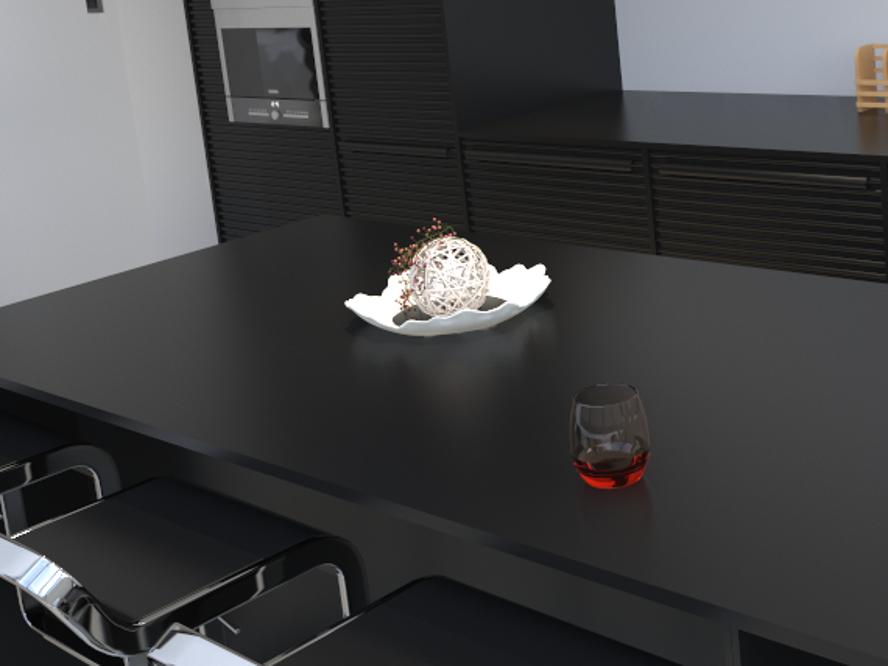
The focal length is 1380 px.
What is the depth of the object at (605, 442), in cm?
163.9
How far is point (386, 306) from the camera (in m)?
2.345
